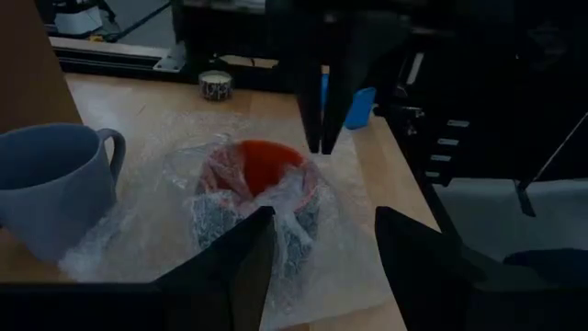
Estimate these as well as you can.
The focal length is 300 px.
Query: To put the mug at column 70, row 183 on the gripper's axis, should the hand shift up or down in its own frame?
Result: down
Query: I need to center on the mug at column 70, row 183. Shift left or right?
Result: left
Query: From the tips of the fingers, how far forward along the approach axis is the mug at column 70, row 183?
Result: 10.4 cm
